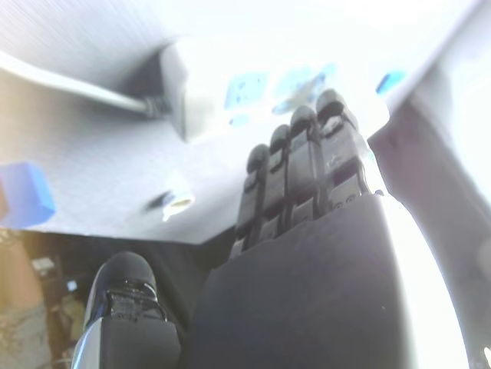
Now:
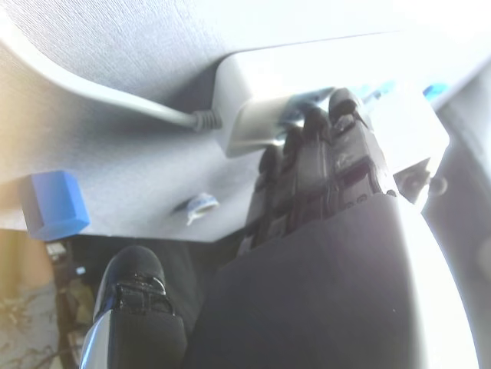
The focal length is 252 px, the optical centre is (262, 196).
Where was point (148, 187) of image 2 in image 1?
[117, 180]
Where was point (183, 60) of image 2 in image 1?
[126, 49]
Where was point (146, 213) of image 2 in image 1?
[120, 209]
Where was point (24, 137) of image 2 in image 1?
out of view
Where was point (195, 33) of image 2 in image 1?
[132, 24]
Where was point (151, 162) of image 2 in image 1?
[115, 153]
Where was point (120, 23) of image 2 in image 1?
[60, 16]
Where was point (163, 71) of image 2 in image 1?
[108, 61]
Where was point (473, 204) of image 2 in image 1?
[447, 188]
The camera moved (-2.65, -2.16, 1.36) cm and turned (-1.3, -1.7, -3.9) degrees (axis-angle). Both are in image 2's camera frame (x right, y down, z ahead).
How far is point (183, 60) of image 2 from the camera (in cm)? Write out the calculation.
Same point in image 1: (126, 49)
Lens distortion: small
With the camera's turn undone = (126, 49) rotated by (1.3, 1.7, 3.9) degrees = (144, 35)
Disparity in x = 144 − 183 = -39 px
Pixels from centre = 144 − 262 = -118 px
Depth = (focal length × move right − pixels from centre × move ahead) ÷ disparity = (252 × (-2.65) − (-118) × 1.36) ÷ (-39) = (-667.8 − (-160.48)) ÷ (-39) = -507.32 ÷ (-39) = 13.0 cm
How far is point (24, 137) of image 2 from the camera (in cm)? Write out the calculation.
Same point in image 1: out of view, so can't triangulate
Depth by eye ≈ 12.6 cm
